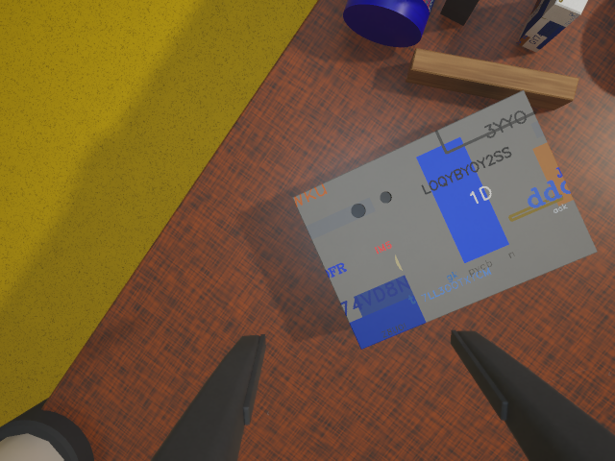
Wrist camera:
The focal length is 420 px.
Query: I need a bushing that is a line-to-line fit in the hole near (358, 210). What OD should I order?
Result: approximately 0.9 cm
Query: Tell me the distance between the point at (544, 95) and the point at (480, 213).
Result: approximately 9.6 cm
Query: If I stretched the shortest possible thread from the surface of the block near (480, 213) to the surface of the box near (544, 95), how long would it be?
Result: approximately 0.9 cm
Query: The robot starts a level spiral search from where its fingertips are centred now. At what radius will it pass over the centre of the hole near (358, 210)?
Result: approximately 3.8 cm
